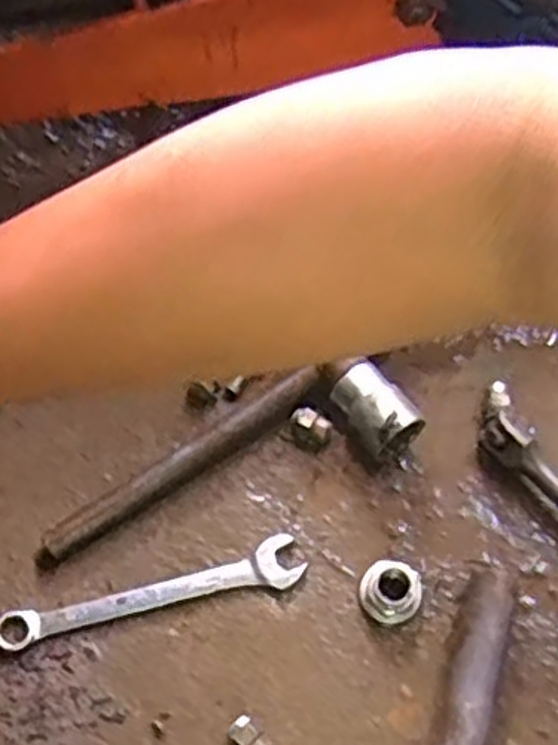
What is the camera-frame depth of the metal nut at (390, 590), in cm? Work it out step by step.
Edges: (390, 559), (390, 628)
Actual span parallel to the image plane ≈ 4.5 cm
Span in pixels = 628 − 559 = 69 px
Focal length ≈ 900 px
Depth = focal length × actual span ÷ span in pixels = 900 × 4.5 ÷ 69 = 58.7 cm
